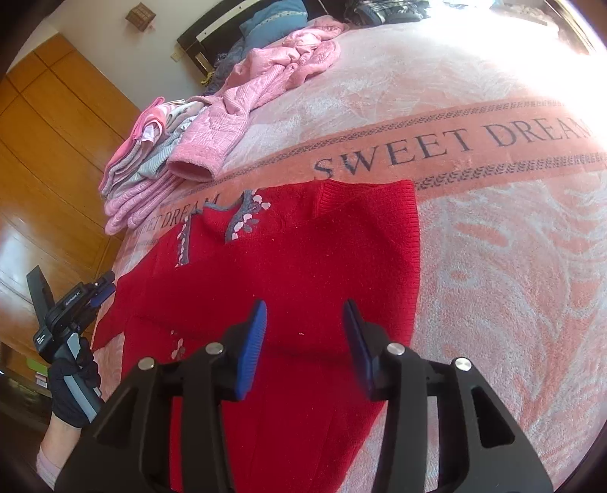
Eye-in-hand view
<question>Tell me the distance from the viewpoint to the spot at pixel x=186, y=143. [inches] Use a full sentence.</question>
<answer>The spot at pixel x=186, y=143 is at a depth of 14.6 in.</answer>
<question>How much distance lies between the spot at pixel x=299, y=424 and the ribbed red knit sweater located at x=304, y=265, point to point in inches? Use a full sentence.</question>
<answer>Between the spot at pixel x=299, y=424 and the ribbed red knit sweater located at x=304, y=265, the distance is 5.1 in.</answer>
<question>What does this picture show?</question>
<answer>A red knit sweater lies partly folded on a bed, with black gripper jaws in the foreground and a pile of other clothes behind it.</answer>
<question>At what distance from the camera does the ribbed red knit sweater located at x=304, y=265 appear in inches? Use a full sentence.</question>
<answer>The ribbed red knit sweater located at x=304, y=265 has a depth from the camera of 7.6 in.</answer>
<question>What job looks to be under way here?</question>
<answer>Someone seems to be folding a sweater on a bed using hand-held grippers.</answer>
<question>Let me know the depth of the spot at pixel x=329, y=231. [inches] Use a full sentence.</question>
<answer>The distance between the lens and the spot at pixel x=329, y=231 is 7.5 in.</answer>
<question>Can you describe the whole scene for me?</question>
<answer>A bed with a pinkish-orange patterned cover has a red sweater with floral trim at the neck spread across it, and pink and grey clothes are piled farther back. Black gripper jaws with blue tips reach in from the bottom, and a gloved hand holds another black and blue device on the left. Wooden panelling stands beside the bed.</answer>
